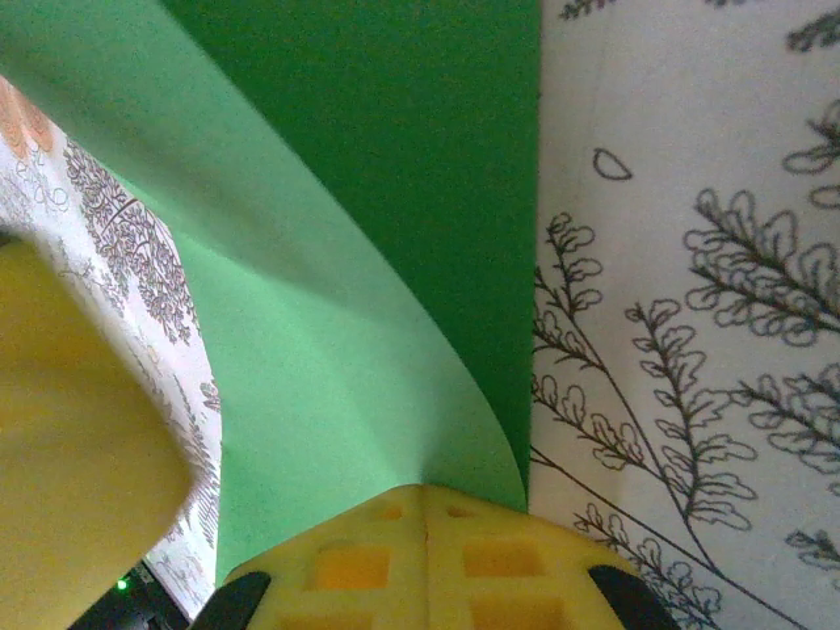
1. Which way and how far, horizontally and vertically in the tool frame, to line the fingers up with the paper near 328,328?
Move 1.8 centimetres to the left and 3.1 centimetres up.
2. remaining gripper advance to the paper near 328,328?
1.1 centimetres more.
